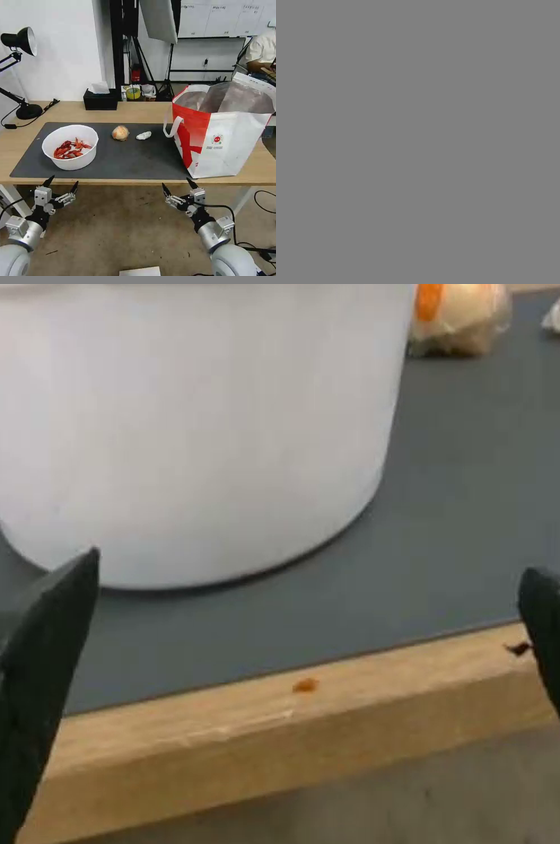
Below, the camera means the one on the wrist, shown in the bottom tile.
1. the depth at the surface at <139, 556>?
0.195 m
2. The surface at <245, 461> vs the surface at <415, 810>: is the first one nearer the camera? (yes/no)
yes
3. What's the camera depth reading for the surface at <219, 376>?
0.163 m
